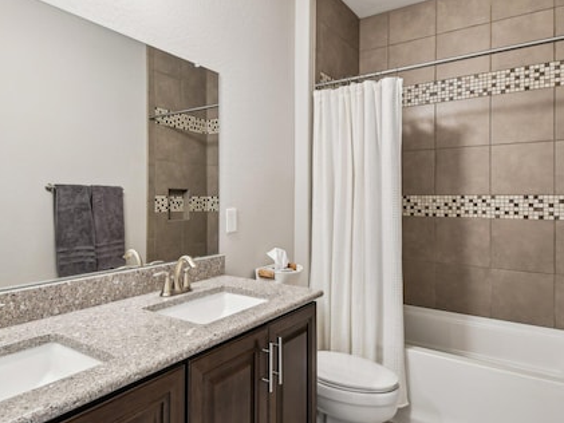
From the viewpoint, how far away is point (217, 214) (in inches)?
73.5

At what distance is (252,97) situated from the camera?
2097mm

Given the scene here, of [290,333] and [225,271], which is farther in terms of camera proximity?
[225,271]

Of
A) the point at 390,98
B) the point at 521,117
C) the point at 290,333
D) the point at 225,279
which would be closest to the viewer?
the point at 290,333

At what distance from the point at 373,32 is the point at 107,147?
2488 mm

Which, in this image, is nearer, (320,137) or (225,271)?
(225,271)

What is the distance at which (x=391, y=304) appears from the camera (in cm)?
219

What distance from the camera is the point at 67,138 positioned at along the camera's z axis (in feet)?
4.08

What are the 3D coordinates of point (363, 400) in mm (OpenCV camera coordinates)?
(348, 821, 1782)

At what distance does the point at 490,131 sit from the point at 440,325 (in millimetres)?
1362

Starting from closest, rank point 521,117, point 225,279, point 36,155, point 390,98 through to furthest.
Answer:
1. point 36,155
2. point 225,279
3. point 390,98
4. point 521,117

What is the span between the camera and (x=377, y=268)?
2.23 metres

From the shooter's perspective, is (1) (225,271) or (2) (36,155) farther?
(1) (225,271)

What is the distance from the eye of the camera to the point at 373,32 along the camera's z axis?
10.2ft

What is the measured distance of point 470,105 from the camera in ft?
9.08

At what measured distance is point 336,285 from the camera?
92.8 inches

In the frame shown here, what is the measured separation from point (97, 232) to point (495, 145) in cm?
252

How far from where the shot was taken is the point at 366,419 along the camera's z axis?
1800mm

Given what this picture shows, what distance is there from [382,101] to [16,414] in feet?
6.76

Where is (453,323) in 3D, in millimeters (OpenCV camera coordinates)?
(1152, 754, 2805)

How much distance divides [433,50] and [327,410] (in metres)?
2.48

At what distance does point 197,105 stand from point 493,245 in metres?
2.16

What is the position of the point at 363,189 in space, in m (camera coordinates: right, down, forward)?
(0.45, -0.13, 2.27)
